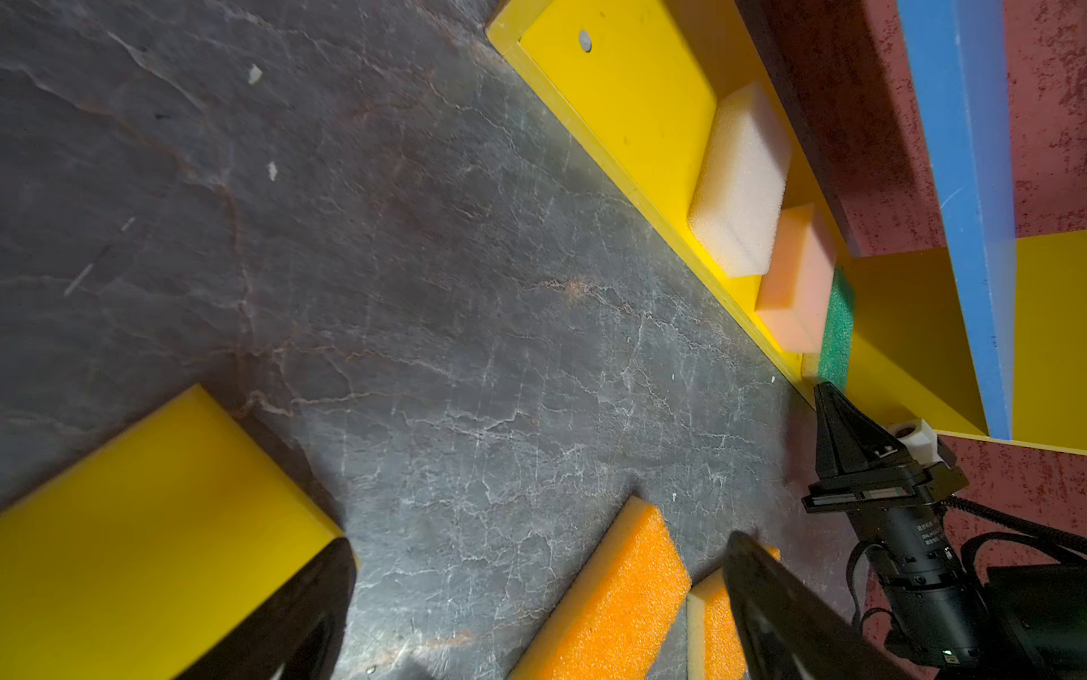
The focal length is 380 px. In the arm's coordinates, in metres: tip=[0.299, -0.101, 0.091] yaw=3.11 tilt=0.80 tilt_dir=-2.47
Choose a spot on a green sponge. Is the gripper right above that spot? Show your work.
Green sponge: pixel (828, 364)
Where the gripper would land: (412, 471)
Offset right in the picture ≈ 0.405 m
Offset up in the picture ≈ 0.030 m
Picture right, in the arm's axes = (cos(yaw), sin(yaw)) = (cos(3.11), sin(3.11)) = (-1.000, 0.032)
Picture up, in the arm's axes = (-sin(yaw), cos(yaw)) = (-0.032, -1.000)
Move = offset right · picture right + offset up · picture up = 0.405 · (-1.000, 0.032) + 0.030 · (-0.032, -1.000) = (-0.406, -0.017) m
New position = tip + move = (0.299, -0.101) + (-0.406, -0.017) = (-0.107, -0.118) m
Distance to move = √((-0.406)² + (-0.017)²) = 0.406 m
Lined up (within 0.02 m)? 0.406 ≥ 0.02, so no
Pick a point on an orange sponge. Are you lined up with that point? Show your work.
Orange sponge: pixel (794, 289)
Where the gripper would land: (412, 471)
Offset right in the picture ≈ 0.292 m
Offset up in the picture ≈ 0.090 m
Picture right, in the arm's axes = (cos(yaw), sin(yaw)) = (cos(3.11), sin(3.11)) = (-1.000, 0.032)
Picture up, in the arm's axes = (-sin(yaw), cos(yaw)) = (-0.032, -1.000)
Move = offset right · picture right + offset up · picture up = 0.292 · (-1.000, 0.032) + 0.090 · (-0.032, -1.000) = (-0.295, -0.081) m
New position = tip + move = (0.299, -0.101) + (-0.295, -0.081) = (0.004, -0.182) m
Distance to move = √((-0.295)² + (-0.081)²) = 0.306 m
Lined up (within 0.02 m)? 0.306 ≥ 0.02, so no
